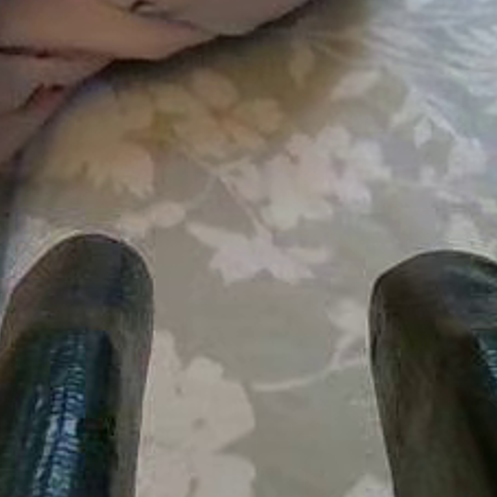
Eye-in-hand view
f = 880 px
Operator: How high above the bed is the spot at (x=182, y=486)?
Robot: roughly 0.0cm
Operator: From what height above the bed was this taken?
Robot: roughly 31.9cm
